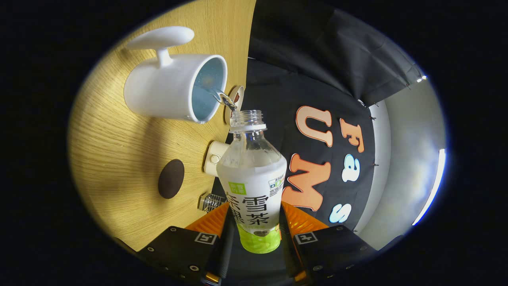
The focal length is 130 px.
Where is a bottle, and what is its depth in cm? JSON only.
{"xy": [253, 164], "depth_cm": 8.6}
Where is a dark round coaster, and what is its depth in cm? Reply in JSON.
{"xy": [172, 174], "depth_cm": 22.1}
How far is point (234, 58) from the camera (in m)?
0.327
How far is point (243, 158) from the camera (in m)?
0.089
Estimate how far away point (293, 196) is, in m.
0.643
